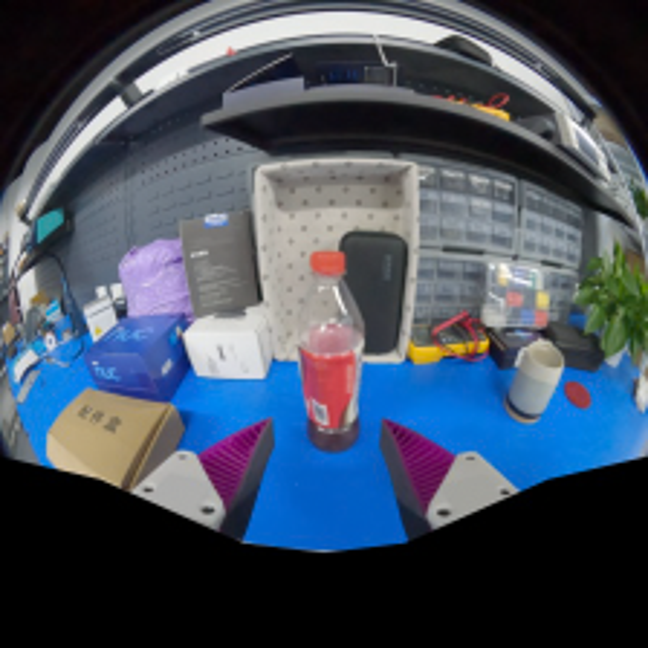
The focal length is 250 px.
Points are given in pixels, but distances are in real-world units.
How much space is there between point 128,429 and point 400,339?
468 millimetres

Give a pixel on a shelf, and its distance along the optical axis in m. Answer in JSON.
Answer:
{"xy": [377, 117], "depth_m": 0.318}

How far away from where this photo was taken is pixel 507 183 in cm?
35.7

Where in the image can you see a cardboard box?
[111, 438]

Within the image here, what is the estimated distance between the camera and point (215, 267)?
17.33 inches

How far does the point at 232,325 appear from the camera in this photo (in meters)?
0.426

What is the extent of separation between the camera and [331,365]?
23.3 centimetres

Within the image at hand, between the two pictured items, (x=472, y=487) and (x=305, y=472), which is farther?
(x=305, y=472)

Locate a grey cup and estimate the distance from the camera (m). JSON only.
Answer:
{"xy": [536, 377], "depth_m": 0.239}

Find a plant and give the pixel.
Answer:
[617,299]

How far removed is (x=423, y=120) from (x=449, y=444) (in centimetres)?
51.3

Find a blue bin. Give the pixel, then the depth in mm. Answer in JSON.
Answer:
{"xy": [137, 354], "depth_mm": 317}

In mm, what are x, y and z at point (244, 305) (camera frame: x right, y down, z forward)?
(-163, -35, 488)

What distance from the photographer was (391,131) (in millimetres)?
395

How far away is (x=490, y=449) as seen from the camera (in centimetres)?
25.8

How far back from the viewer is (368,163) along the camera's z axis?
1.026 feet

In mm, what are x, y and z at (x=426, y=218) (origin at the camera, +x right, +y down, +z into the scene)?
(192, -198, 424)

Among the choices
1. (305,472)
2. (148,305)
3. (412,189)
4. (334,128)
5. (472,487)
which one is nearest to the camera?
(472,487)

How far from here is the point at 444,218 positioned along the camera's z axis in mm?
419

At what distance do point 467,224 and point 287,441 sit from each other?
0.496 metres

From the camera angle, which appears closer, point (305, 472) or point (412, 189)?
point (305, 472)

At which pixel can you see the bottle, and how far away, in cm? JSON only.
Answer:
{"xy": [331, 354], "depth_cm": 23.0}

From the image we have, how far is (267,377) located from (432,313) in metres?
0.359
